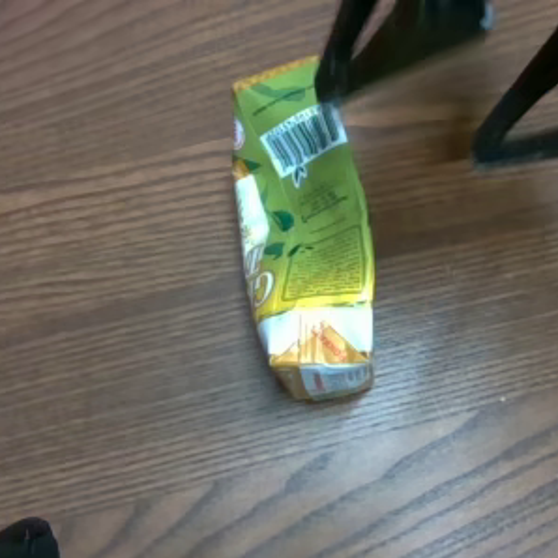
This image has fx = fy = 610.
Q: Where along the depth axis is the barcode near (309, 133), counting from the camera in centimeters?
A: 23.9
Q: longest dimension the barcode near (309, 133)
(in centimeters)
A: 3.1
